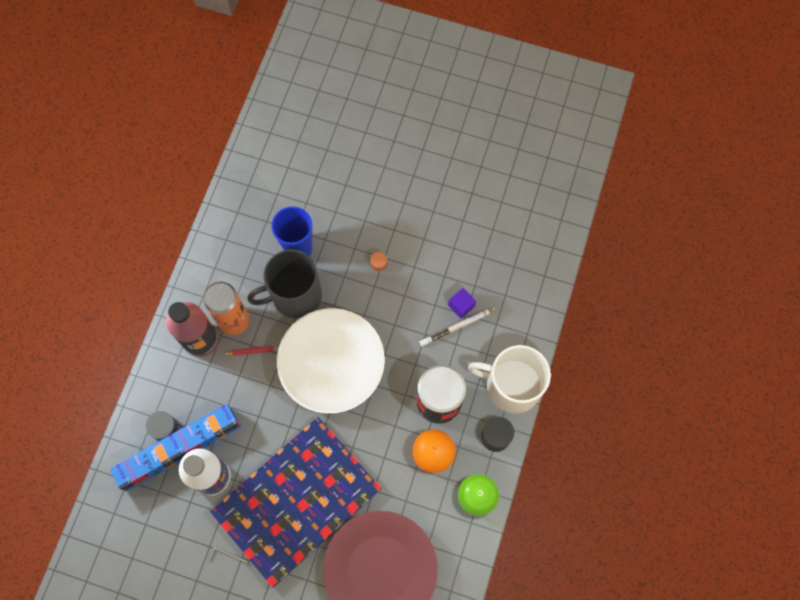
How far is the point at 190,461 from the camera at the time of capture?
1.36 metres

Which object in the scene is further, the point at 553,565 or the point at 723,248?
the point at 723,248

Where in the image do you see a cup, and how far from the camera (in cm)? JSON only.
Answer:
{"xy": [293, 229], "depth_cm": 158.6}

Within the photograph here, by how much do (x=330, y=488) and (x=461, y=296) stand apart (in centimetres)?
38.0

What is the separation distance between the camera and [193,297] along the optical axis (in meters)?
1.59

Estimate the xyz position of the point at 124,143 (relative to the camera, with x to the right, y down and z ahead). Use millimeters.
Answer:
(-694, -394, 2343)

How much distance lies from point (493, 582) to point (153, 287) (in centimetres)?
104.4

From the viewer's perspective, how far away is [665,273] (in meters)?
2.24

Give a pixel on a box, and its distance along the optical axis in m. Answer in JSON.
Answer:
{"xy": [175, 448], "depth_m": 1.468}

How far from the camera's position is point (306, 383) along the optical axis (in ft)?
5.04

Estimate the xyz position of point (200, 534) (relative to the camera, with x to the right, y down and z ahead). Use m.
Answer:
(-0.315, 0.370, 1.469)

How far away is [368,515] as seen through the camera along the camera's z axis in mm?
1458

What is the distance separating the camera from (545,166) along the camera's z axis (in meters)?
1.66

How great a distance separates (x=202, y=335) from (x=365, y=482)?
1.141ft

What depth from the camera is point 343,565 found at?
1447 millimetres

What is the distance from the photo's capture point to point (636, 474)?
6.876 feet

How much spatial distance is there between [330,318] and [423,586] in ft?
1.49

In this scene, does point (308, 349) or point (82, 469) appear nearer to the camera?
point (308, 349)

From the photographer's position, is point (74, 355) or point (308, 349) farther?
point (74, 355)
